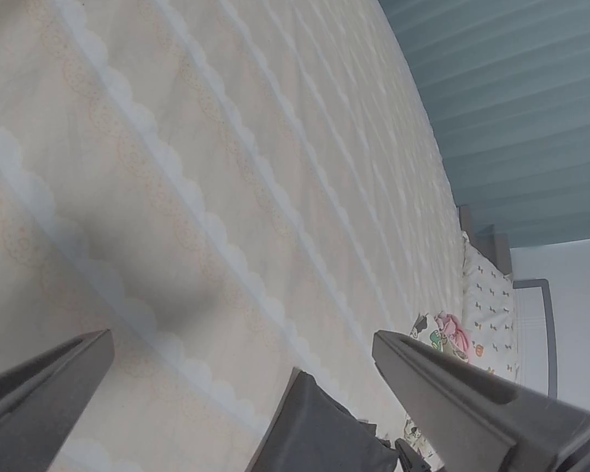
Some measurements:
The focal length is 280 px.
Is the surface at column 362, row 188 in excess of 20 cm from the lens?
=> yep
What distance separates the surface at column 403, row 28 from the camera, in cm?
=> around 110.4 cm
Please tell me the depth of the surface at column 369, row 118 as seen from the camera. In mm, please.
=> around 461 mm
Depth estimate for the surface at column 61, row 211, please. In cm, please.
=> around 11.0 cm
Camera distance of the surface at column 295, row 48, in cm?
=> around 29.6 cm
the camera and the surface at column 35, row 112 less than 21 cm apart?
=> yep
